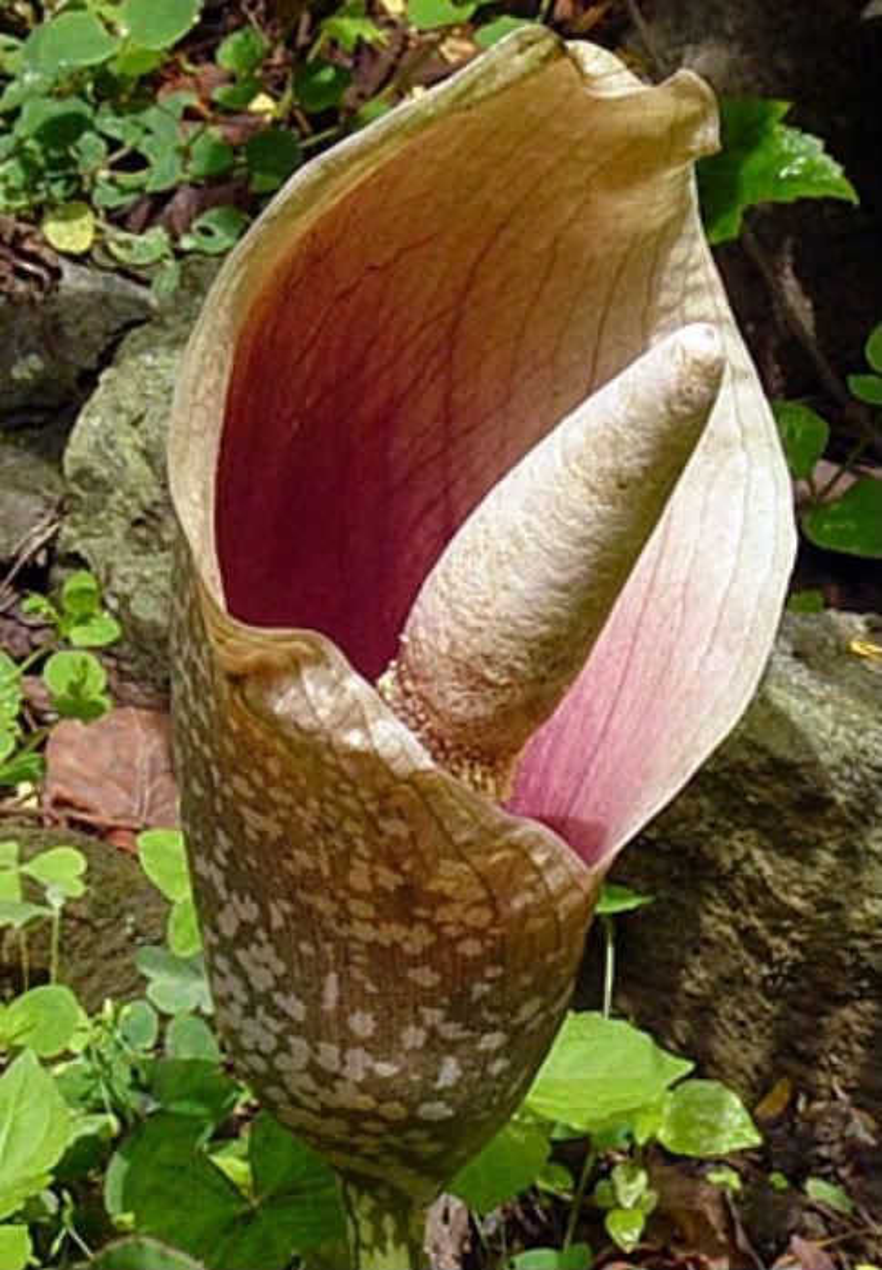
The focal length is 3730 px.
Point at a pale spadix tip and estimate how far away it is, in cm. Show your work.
Position in the image: (549, 563)
Opposite edges: (429, 746), (702, 323)
Span in the image = √((702 - 429)² + (746 - 323)²) = 503 px
Actual span ≈ 6.7 cm
Distance = focal length × actual span / span in the image = 3730 × 6.7 / 503 = 49.7 cm
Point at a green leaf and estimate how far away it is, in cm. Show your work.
Position in the image: (600, 1072)
Opposite edges: (529, 1092), (689, 1063)
Span in the image = √((689 - 529)² + (1092 - 1063)²) = 163 px
Actual span ≈ 2.8 cm
Distance = focal length × actual span / span in the image = 3730 × 2.8 / 163 = 64.1 cm
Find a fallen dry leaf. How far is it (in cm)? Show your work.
Position in the image: (112, 775)
Opposite edges: (46, 768), (174, 780)
Span in the image = √((174 - 46)² + (780 - 768)²) = 129 px
Actual span ≈ 2.8 cm
Distance = focal length × actual span / span in the image = 3730 × 2.8 / 129 = 81.0 cm
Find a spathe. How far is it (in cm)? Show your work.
Position in the image: (343, 551)
Opposite edges: (370, 1261), (534, 31)
Span in the image = √((534 - 370)² + (1261 - 31)²) = 1241 px
Actual span ≈ 17.6 cm
Distance = focal length × actual span / span in the image = 3730 × 17.6 / 1241 = 52.9 cm
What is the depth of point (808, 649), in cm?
76.0
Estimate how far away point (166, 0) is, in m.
0.890
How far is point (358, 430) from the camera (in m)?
0.558
